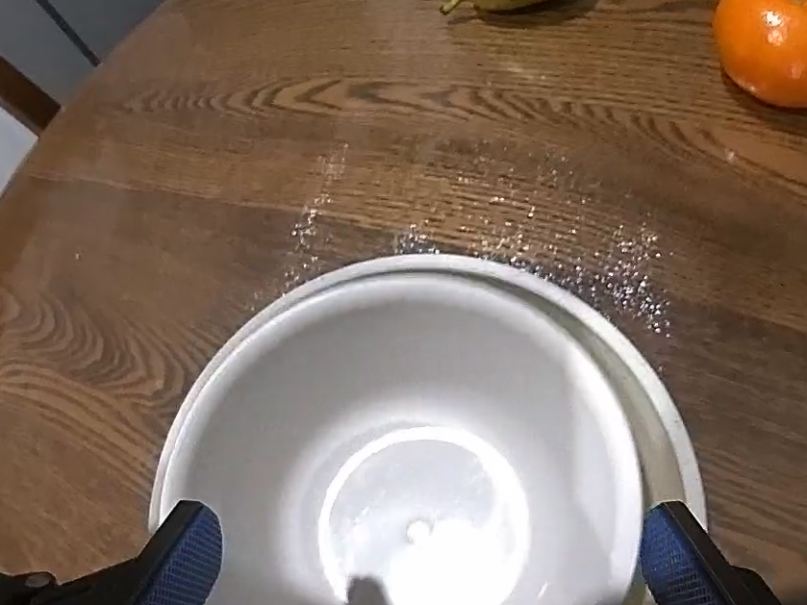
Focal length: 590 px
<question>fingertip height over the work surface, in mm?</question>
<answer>56</answer>
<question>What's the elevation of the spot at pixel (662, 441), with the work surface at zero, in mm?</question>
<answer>58</answer>
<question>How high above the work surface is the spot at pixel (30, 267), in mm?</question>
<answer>0</answer>
